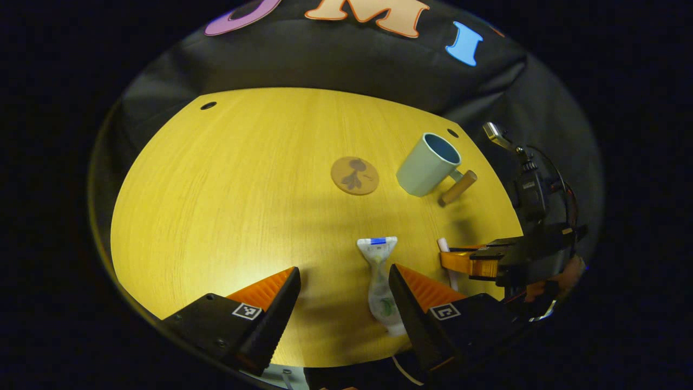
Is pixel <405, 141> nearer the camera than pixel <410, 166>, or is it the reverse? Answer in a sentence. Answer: Pixel <410, 166> is closer.
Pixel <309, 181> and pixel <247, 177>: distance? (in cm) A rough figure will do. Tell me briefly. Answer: roughly 10 centimeters
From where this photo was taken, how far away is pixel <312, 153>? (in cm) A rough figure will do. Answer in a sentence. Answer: That's 29 centimeters.
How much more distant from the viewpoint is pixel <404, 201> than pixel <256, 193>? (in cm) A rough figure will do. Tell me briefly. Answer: 5 centimeters.
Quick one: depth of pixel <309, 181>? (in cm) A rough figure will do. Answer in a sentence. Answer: Its depth is about 25 centimeters.
